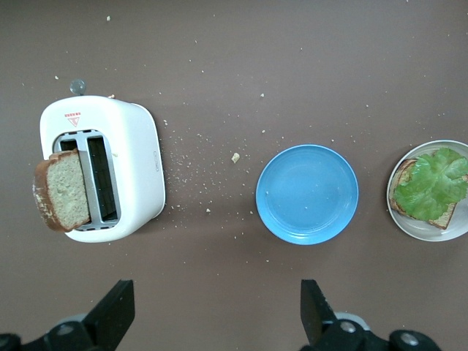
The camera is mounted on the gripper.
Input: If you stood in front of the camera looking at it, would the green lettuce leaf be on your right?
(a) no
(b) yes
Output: (a) no
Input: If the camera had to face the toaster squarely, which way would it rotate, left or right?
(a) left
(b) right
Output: (a) left
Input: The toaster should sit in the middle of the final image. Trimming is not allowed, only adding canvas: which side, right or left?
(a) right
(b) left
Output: (b) left
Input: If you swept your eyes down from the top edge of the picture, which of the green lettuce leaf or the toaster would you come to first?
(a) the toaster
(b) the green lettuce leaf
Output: (a) the toaster
